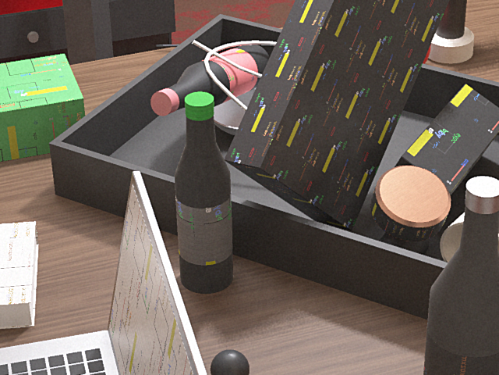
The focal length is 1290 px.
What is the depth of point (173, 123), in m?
1.730
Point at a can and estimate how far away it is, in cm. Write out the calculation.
Pixel: (410, 203)
Opposite edges: (373, 191), (446, 215)
Apparent size = √((446 - 373)² + (215 - 191)²) = 77 px
True size ≈ 8.3 cm
Depth = focal length · true size / apparent size = 1290 · 8.3 / 77 = 139.1 cm
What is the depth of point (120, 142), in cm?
167.8
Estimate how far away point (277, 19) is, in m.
3.903
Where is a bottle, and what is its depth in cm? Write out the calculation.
Pixel: (203, 203)
Opposite edges: (176, 193), (230, 192)
Apparent size = √((230 - 176)² + (193 - 192)²) = 54 px
True size ≈ 5.8 cm
Depth = focal length · true size / apparent size = 1290 · 5.8 / 54 = 138.6 cm
